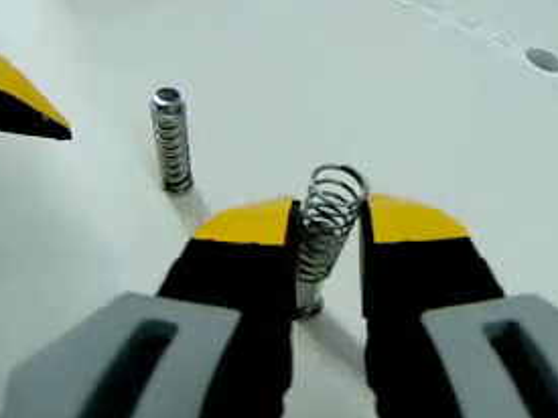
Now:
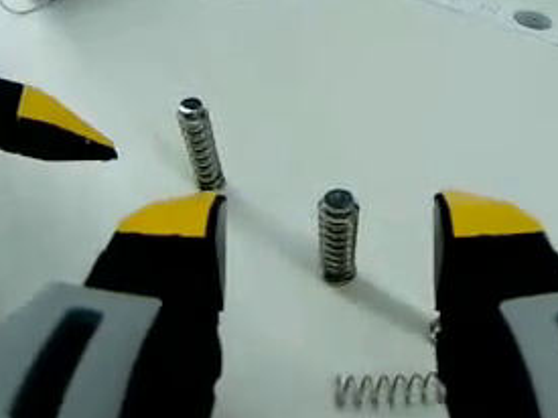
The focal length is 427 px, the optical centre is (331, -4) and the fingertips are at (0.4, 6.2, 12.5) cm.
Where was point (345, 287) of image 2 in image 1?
[310, 322]
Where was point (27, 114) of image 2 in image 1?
out of view
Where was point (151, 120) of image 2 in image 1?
[122, 104]
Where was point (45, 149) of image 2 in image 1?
out of view
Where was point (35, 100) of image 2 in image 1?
out of view
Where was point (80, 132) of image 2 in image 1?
[37, 107]
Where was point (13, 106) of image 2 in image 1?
out of view
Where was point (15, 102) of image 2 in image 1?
out of view
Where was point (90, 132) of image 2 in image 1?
[47, 109]
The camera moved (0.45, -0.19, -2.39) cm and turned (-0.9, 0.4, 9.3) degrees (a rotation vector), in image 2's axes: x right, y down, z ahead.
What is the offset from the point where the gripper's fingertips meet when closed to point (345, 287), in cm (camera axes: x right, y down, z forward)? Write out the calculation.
Match in image 1: (310, 322)
Lens distortion: too large to triangulate
Depth: about 15.9 cm
Right of the camera: about 0.6 cm
Down from the camera: about 13.0 cm
From the fingertips = (right, down, depth) - fingertips = (0.6, 13.0, 15.9) - (0.4, 6.2, 12.5) = (0.2, 6.8, 3.4) cm
Would the fingertips close on that exact spot? no
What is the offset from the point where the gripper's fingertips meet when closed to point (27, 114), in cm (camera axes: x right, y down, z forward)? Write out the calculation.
Match in image 1: out of view, so can't triangulate
Depth: about 13.7 cm
Right of the camera: about -12.4 cm
Down from the camera: about 4.8 cm
From the fingertips = (right, down, depth) - fingertips = (-12.4, 4.8, 13.7) - (0.4, 6.2, 12.5) = (-12.8, -1.4, 1.2) cm
Would the fingertips close on that exact spot? no
